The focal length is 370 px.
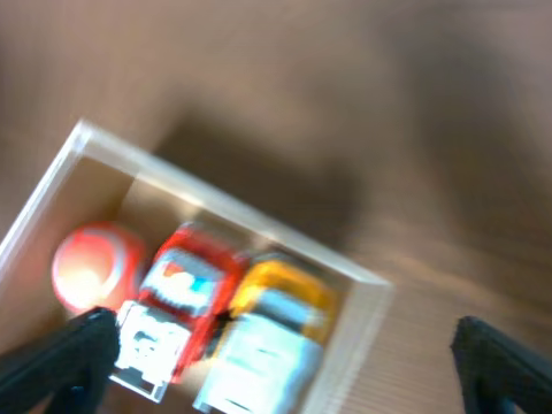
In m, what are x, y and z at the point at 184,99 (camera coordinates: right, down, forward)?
(-0.071, -0.083, 0.290)

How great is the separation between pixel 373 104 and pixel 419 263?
0.13 metres

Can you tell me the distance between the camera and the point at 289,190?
0.29 meters

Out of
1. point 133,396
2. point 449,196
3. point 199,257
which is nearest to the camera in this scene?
point 199,257

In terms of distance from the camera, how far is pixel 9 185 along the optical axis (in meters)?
0.28

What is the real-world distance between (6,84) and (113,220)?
134 millimetres

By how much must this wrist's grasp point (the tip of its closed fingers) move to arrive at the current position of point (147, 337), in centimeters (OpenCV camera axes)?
(-7.0, 3.5, 10.5)

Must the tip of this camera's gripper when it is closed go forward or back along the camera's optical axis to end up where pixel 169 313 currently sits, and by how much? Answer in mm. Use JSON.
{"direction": "forward", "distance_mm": 110}

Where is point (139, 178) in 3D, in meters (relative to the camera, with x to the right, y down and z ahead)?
(-0.103, -0.021, 0.283)

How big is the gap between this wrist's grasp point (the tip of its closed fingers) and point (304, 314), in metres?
0.13

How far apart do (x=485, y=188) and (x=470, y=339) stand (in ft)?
0.81

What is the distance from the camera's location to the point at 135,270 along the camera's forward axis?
0.22 metres

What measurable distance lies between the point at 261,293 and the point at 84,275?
99 mm

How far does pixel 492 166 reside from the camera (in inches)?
11.60

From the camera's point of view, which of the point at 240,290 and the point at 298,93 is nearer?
the point at 240,290

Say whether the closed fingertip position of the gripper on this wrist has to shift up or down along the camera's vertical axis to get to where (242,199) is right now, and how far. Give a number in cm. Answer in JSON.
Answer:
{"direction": "up", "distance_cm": 4.0}

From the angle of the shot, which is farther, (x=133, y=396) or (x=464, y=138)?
(x=464, y=138)

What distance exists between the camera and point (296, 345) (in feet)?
0.69

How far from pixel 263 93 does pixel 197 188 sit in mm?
90

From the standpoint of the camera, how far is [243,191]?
0.29m

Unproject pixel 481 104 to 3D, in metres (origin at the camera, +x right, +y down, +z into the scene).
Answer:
(0.167, -0.084, 0.298)

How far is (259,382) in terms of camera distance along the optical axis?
20.5 cm

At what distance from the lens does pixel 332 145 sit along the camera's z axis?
0.956 feet

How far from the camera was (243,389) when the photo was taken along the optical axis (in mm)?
206

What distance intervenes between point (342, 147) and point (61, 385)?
25.0cm

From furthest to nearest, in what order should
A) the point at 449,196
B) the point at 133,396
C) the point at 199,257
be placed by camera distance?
the point at 449,196
the point at 133,396
the point at 199,257
